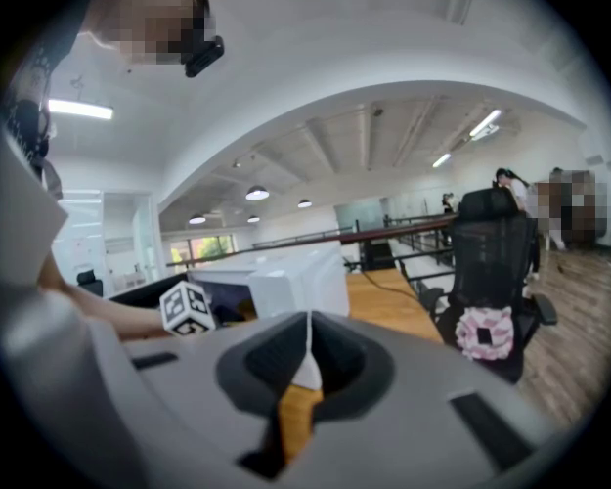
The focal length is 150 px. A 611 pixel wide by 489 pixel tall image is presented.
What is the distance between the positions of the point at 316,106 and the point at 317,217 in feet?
17.105

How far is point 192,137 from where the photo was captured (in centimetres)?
160.5

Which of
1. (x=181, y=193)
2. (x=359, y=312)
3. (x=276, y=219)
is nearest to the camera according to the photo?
(x=359, y=312)

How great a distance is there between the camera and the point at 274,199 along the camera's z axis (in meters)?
6.706

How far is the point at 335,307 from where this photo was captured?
1.089 feet

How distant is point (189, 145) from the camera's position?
5.374 ft

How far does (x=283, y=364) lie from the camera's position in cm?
8.1

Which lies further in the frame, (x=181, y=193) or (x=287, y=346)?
(x=181, y=193)

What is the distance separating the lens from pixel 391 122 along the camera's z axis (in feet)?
9.252

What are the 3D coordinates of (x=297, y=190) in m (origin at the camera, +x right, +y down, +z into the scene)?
(-0.360, -2.464, 6.394)

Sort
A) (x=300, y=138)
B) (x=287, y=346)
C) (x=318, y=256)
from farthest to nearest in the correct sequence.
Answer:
(x=300, y=138) → (x=318, y=256) → (x=287, y=346)

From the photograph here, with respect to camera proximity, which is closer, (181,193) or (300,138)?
(181,193)

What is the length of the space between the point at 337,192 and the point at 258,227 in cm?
406.8

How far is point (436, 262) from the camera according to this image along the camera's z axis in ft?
7.413

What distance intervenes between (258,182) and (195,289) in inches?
234.79

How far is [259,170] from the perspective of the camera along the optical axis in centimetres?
461.3

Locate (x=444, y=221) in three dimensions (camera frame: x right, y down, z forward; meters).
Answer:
(0.908, -0.142, 0.734)

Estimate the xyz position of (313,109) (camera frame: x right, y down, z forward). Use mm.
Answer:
(64, -1203, 1013)

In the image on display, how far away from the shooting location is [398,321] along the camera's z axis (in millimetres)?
370

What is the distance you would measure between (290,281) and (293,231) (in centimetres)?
637.5

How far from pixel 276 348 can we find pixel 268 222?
278.56 inches

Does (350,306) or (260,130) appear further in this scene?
(260,130)

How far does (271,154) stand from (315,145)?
1353 mm
